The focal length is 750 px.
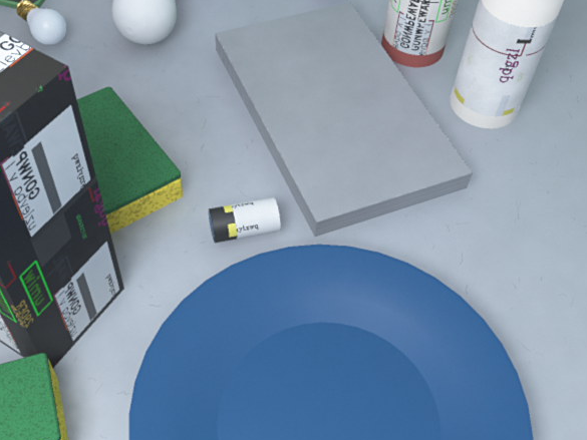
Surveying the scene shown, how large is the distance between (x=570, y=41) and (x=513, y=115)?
0.136 meters

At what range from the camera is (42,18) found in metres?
0.661

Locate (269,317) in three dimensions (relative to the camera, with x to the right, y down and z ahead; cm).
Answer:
(-1.7, 6.8, 52.3)

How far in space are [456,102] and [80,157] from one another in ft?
1.179

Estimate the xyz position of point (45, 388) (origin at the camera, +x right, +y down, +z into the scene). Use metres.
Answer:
(-0.149, 0.101, 0.453)

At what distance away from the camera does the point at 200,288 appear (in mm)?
516

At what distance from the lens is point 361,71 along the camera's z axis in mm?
655

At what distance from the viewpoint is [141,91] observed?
656mm

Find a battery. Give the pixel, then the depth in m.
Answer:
[244,220], 0.551 m

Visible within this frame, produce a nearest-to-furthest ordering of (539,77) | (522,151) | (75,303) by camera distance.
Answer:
(75,303) → (522,151) → (539,77)

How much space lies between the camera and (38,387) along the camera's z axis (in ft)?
1.488

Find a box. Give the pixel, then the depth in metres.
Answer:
(339, 117), 0.621 metres

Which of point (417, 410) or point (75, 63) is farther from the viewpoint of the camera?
point (75, 63)

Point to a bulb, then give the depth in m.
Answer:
[147, 9], 0.649 m

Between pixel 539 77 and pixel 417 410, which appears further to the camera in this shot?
pixel 539 77

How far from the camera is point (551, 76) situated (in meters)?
0.695

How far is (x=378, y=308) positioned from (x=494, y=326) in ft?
0.277

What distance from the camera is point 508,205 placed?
1.974ft

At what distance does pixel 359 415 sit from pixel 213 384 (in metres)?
0.097

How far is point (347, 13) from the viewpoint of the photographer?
0.701 m
